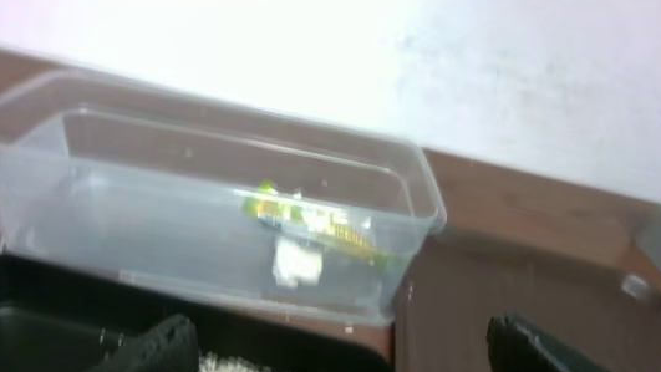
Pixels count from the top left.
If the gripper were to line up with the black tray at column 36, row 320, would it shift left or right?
left
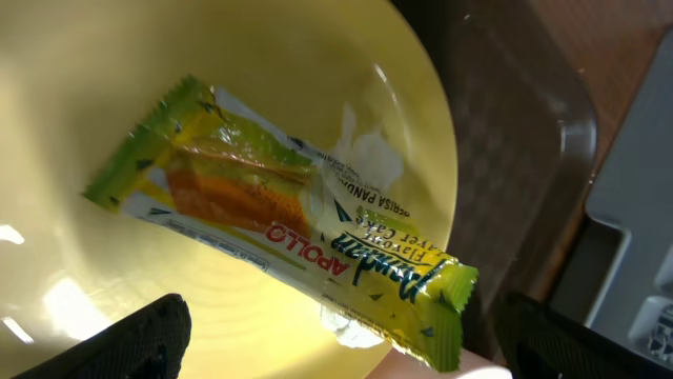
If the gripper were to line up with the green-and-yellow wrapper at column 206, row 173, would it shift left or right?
left
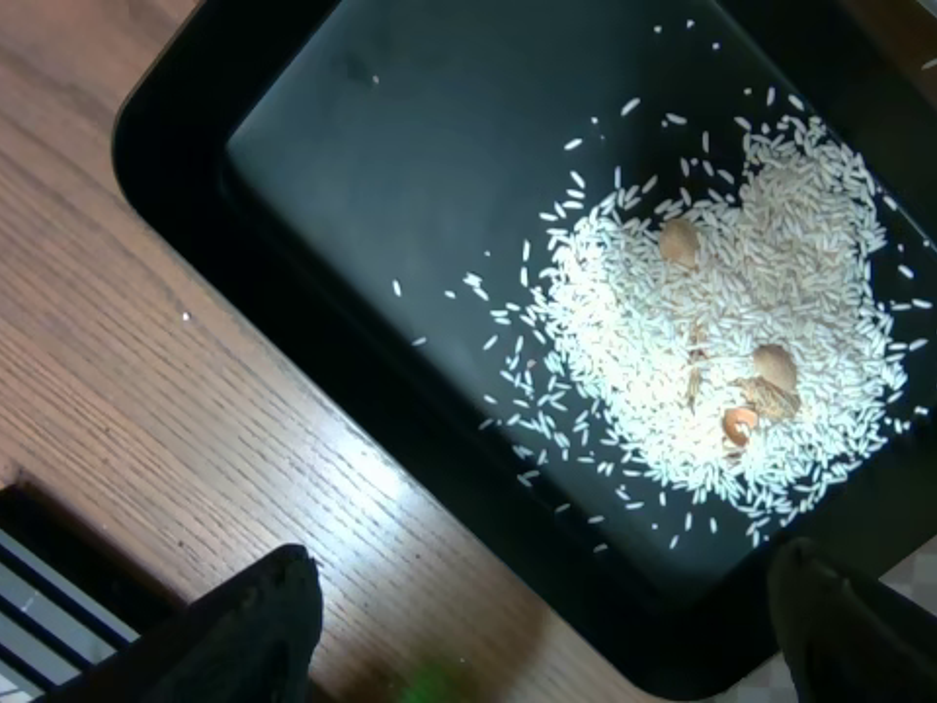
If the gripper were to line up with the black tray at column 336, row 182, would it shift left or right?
left
